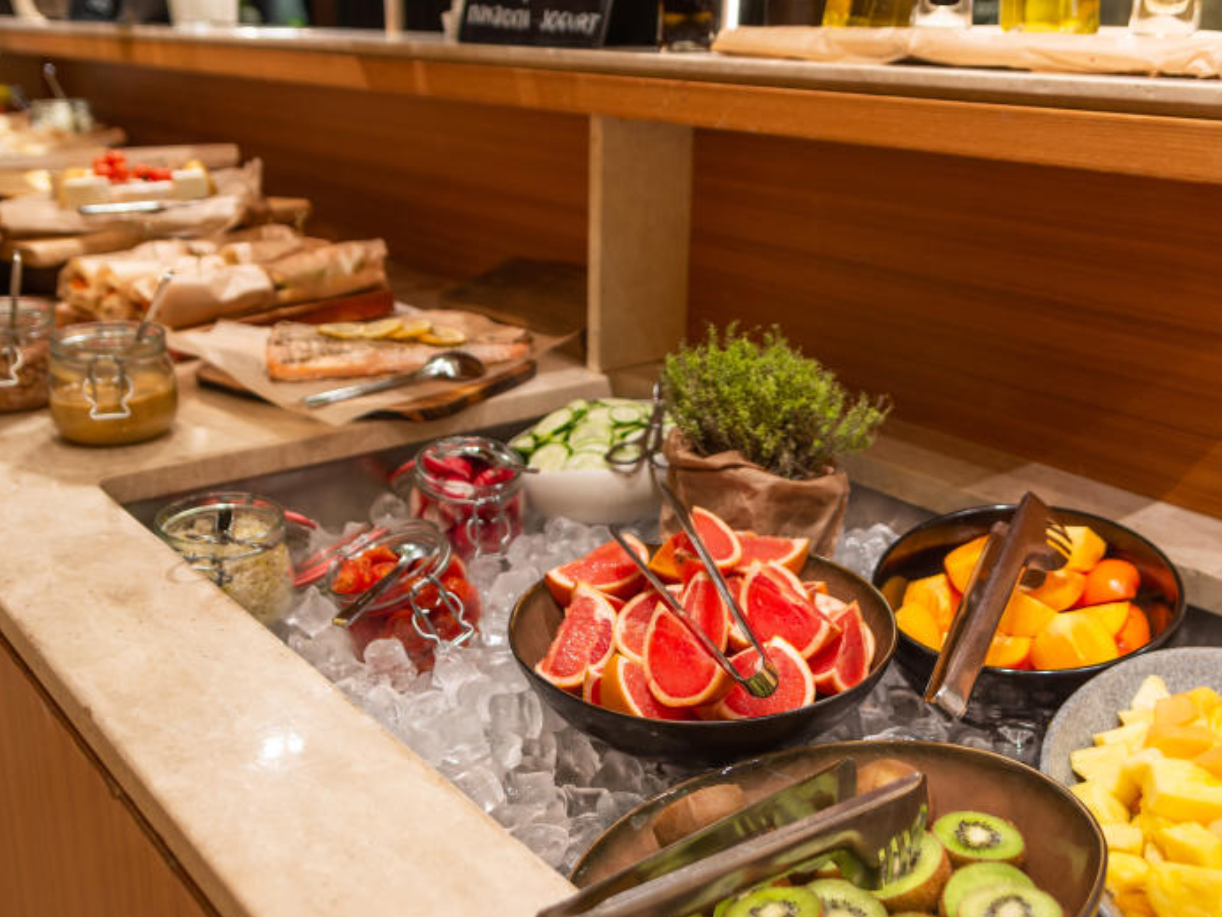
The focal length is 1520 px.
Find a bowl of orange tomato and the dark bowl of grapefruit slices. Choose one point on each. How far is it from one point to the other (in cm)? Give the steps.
Bowl of orange tomato: pixel (1040, 613), depth: about 104.1 cm
Dark bowl of grapefruit slices: pixel (666, 663), depth: about 97.0 cm
Offset in the image plane: about 25.9 cm
Depth offset = 104.1 - 97.0 = 7.1 cm
Distance = sqrt(offset in the image plane^2 + depth offset^2) = sqrt(25.9^2 + 7.1^2) = 26.9 cm
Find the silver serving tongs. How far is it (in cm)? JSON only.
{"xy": [742, 861], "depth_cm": 72.7}
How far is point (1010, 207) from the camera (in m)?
1.316
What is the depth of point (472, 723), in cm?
100.5
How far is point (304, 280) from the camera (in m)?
1.616
